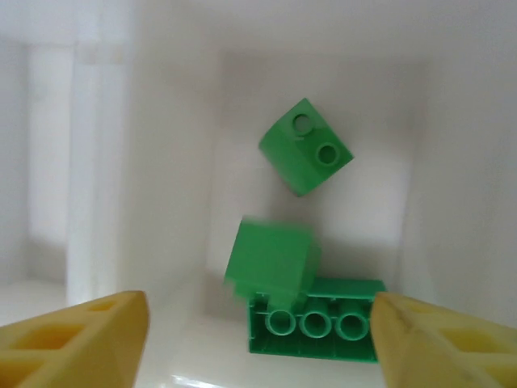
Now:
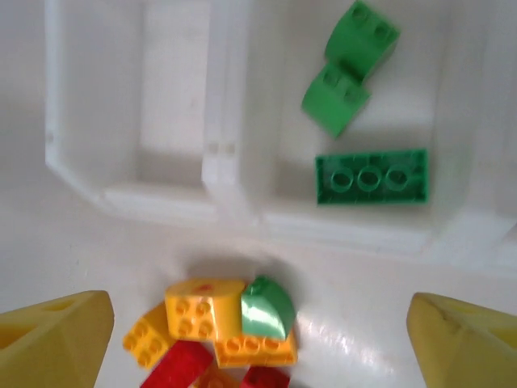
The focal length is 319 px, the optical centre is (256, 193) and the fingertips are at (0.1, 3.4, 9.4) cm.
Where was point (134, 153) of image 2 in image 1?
[23, 242]
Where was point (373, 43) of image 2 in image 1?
[319, 164]
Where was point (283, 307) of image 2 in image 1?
out of view
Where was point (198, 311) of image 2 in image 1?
out of view
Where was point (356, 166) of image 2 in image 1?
[300, 306]
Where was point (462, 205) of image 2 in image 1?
out of view
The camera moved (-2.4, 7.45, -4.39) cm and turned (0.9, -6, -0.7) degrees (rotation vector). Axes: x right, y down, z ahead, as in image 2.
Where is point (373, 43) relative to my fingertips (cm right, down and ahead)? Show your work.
Match in image 1: (319, 164)
Lens distortion: small
Corrected for the turn = (319, 164) rotated by (-0.9, 6, 0.7) degrees = (355, 169)
Parallax in y = 169 − 43 = 126 px
Pixels from centre = 169 − 193 = -24 px
Depth = (focal length × move down − pixels from centre × move ahead) / parallax = (319 × 7.45 − (-24) × (-4.39)) / 126 = (2376.55 − 105.36) / 126 = 2271.19 / 126 = 18.0 cm
Right of the camera ≈ 6.7 cm
Down from the camera ≈ -8.7 cm
From the fingertips = (right, down, depth) − fingertips = (6.7, -8.7, 18.0) − (0.1, 3.4, 9.4) = (6.6, -12.1, 8.6) cm
Is that point where the fingertips would close? no
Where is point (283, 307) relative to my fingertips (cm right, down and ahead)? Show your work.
Match in image 1: out of view, so can't triangulate
Depth by eye ≈ 22.6 cm
Right of the camera = (x − centre x) × depth / focal length = (283 − 256) × 22.6 / 319 = 1.9 cm
Down from the camera = (y − centre y) × depth / focal length = (307 − 193) × 22.6 / 319 = 8.1 cm
From the fingertips = (right, down, depth) − fingertips = (1.9, 8.1, 22.6) − (0.1, 3.4, 9.4) = (1.8, 4.7, 13.2) cm
Is that point where the fingertips would close? no
